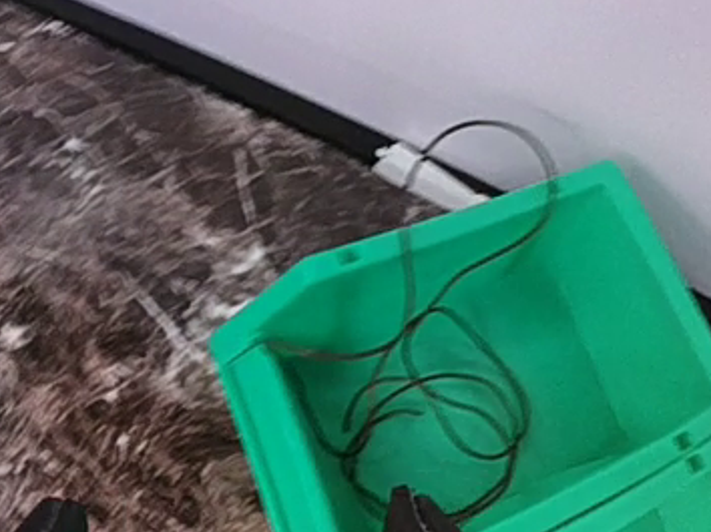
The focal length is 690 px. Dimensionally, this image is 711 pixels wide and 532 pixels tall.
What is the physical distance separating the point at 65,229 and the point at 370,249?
163 millimetres

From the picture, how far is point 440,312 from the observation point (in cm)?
32.4

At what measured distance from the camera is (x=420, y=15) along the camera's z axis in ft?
0.992

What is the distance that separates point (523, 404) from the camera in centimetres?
31.2

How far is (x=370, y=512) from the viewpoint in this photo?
0.923 ft

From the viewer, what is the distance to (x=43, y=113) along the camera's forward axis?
34.7cm

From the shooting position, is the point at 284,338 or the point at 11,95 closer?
the point at 284,338

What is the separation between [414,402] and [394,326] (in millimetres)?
36

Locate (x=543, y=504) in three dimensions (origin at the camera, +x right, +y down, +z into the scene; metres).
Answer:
(0.065, 0.081, 0.220)

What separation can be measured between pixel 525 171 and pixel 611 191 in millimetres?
87

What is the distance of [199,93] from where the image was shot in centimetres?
36.4

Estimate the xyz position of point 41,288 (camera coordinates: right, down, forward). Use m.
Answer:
(-0.150, 0.013, 0.306)

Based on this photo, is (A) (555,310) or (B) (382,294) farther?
(A) (555,310)

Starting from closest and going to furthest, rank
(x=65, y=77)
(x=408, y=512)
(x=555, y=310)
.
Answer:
1. (x=408, y=512)
2. (x=555, y=310)
3. (x=65, y=77)

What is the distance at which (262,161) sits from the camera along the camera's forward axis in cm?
35.1

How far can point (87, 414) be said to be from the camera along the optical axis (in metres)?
0.286

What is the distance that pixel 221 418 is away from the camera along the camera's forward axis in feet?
0.967

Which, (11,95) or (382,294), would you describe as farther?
(11,95)

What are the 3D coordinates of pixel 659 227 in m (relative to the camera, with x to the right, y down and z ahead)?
(0.163, -0.016, 0.345)

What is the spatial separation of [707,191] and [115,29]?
354 millimetres

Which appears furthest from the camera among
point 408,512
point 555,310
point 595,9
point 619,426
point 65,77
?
point 65,77

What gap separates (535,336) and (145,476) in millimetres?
189

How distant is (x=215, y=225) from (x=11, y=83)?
6.16 inches
